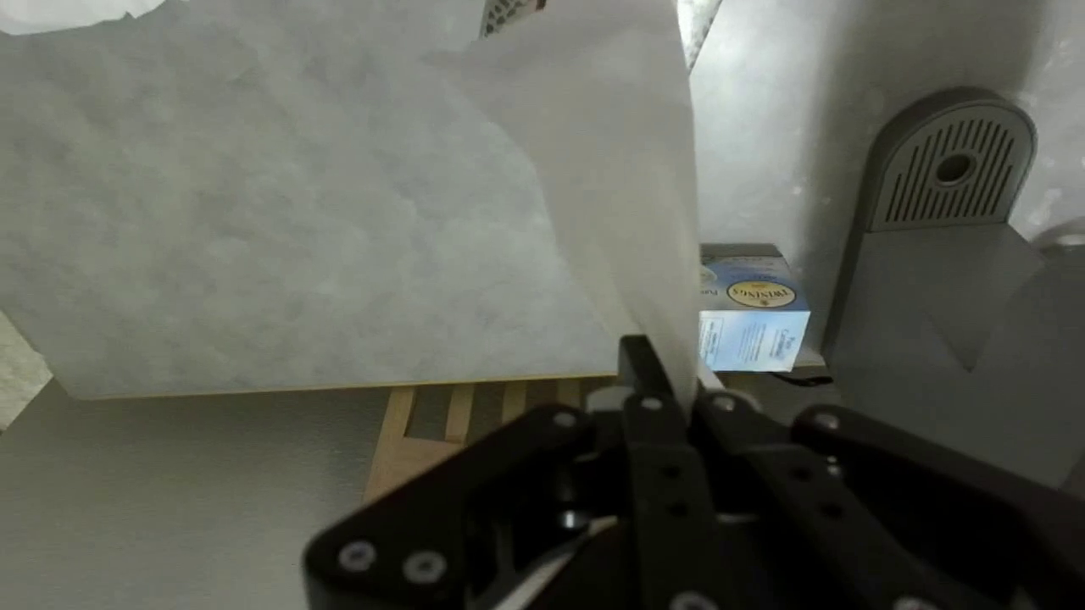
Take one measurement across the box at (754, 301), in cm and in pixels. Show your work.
True span ≈ 11.1 cm
Edges: (754, 246), (754, 370)
Apparent span = 370 - 246 = 124 px
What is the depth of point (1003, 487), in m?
0.101
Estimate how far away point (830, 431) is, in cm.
11.6
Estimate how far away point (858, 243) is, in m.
0.517
